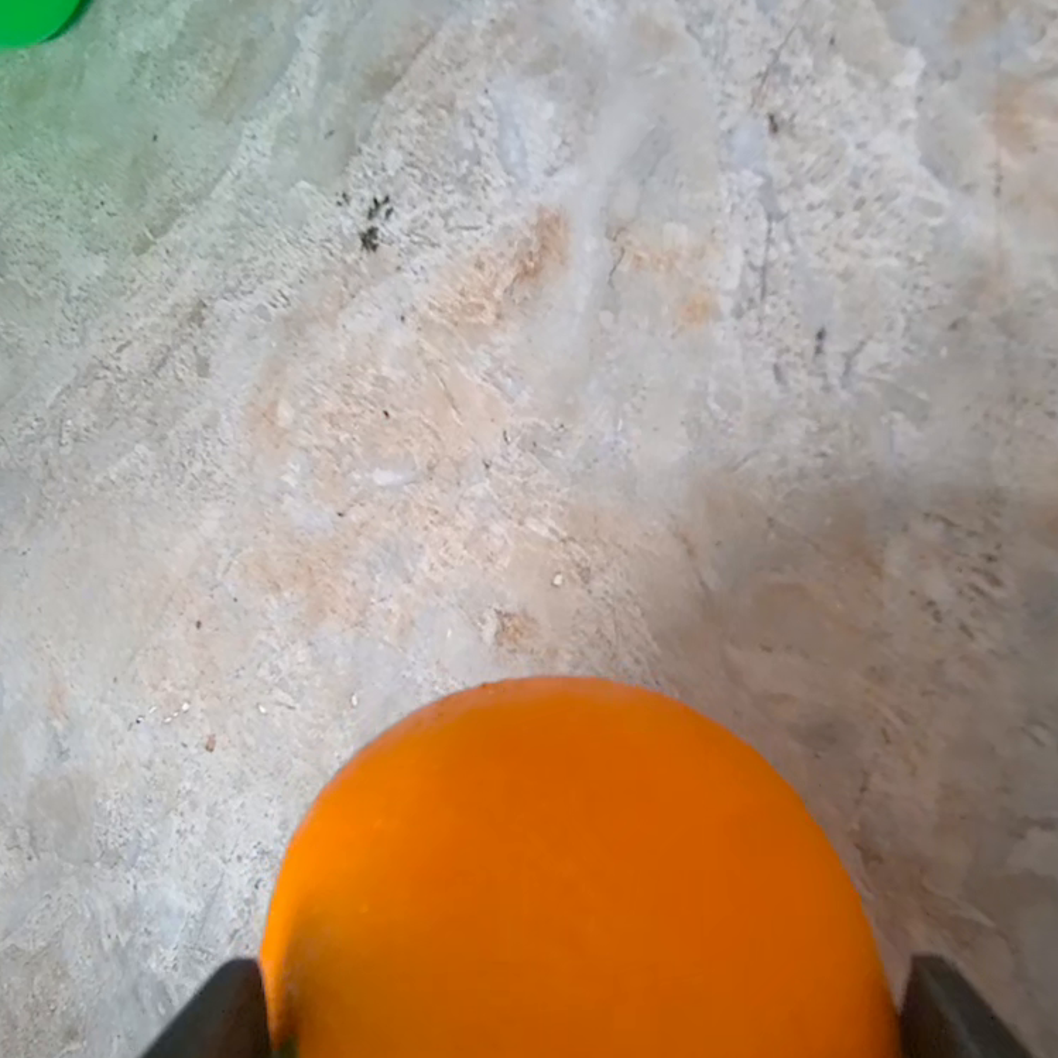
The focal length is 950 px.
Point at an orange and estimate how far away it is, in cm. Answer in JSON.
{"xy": [579, 997], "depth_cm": 7.7}
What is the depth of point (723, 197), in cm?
15.1
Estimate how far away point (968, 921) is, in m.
0.119
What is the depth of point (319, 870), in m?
0.091
